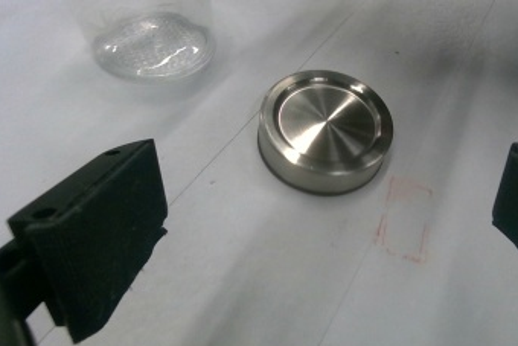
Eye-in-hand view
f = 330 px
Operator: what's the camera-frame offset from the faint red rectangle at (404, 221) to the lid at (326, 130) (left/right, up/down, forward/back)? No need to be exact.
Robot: 4 cm to the left; 5 cm up; 0 cm forward
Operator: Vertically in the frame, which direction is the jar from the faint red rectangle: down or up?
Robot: Up
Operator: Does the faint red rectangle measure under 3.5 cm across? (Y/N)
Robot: Y
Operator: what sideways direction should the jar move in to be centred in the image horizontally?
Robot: Right
